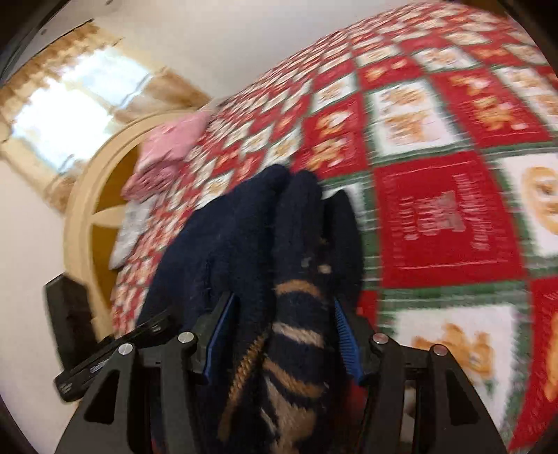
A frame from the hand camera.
Question: Estimate the camera's range to pixel (404, 288). No need to be exact.
Answer: approximately 103 mm

Question: Which is further off, pixel (357, 318) or pixel (211, 123)?
Answer: pixel (211, 123)

Question: Figure out whether pixel (214, 405) or pixel (382, 100) is nearer the camera.
Answer: pixel (214, 405)

Question: Looking at this photo, what's the depth of pixel (284, 288)? No need to be exact.
Answer: approximately 112 mm

Question: Work out how far pixel (143, 198) is from the camera's viewpoint. No need to be exact.
Answer: approximately 1001 mm

Question: How much is the distance from pixel (214, 405) to pixel (211, 123)? No need to be exact.
Answer: approximately 1290 mm

